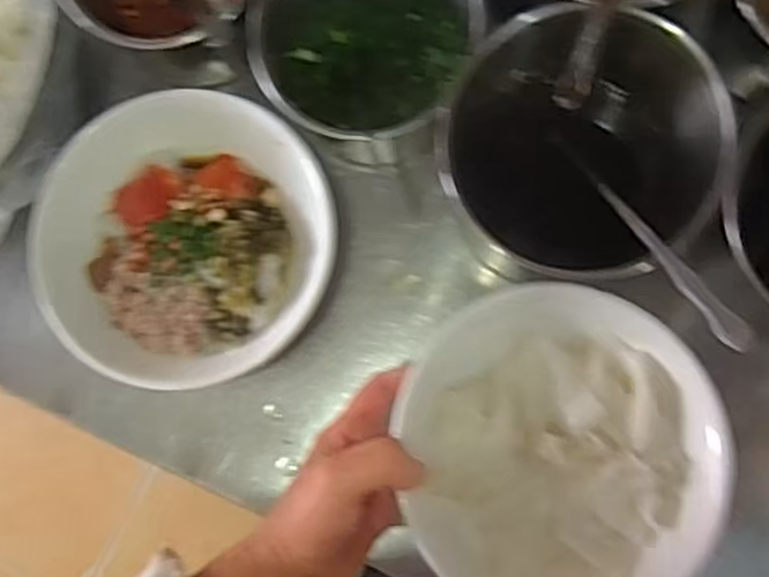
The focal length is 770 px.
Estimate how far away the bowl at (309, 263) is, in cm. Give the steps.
Opposite edges: (27, 240), (337, 240)
True span ≈ 20.9 cm
Span in the image = 337 - 27 = 310 px
Distance = focal length * true span / span in the image = 770 * 20.9 / 310 = 51.9 cm
